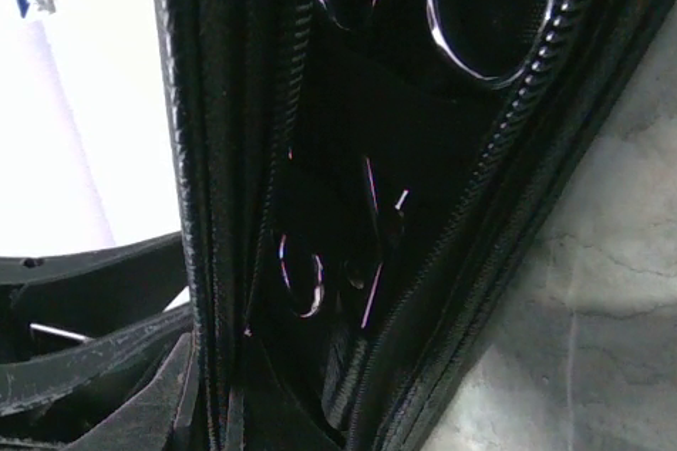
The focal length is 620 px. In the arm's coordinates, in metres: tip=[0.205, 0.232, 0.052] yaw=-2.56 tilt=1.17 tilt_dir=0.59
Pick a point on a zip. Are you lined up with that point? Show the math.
Zip: pixel (546, 59)
Spot straight below the gripper: (374, 290)
Gap right in the picture ≈ 0.027 m
Gap up in the picture ≈ 0.083 m
Picture right, in the arm's axes = (cos(yaw), sin(yaw)) = (cos(-2.56), sin(-2.56)) = (-0.836, -0.549)
Picture up, in the arm's axes = (-sin(yaw), cos(yaw)) = (0.549, -0.836)
Move = gap right × picture right + gap up × picture up = 0.027 × (-0.836, -0.549) + 0.083 × (0.549, -0.836) = (0.023, -0.084) m
New position = tip + move = (0.205, 0.232) + (0.023, -0.084) = (0.228, 0.148) m
Distance to move = √(0.023² + (-0.084)²) = 0.087 m
Lined up (within 0.02 m)? 0.087 ≥ 0.02, so no
